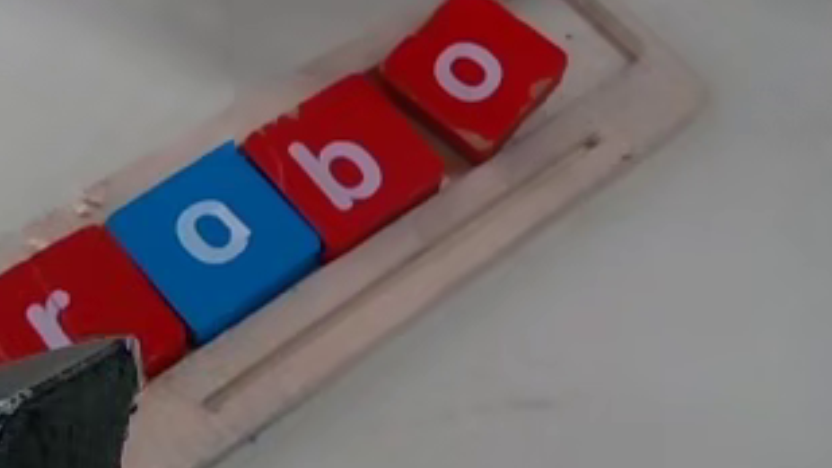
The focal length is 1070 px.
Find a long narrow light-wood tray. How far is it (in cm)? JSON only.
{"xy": [626, 95], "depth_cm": 22.9}
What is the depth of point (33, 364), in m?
0.087
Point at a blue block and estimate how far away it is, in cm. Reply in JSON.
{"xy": [219, 240], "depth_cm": 19.4}
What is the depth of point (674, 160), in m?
0.225
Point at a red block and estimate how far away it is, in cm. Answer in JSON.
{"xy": [343, 154], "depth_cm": 20.4}
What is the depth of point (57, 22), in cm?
21.2
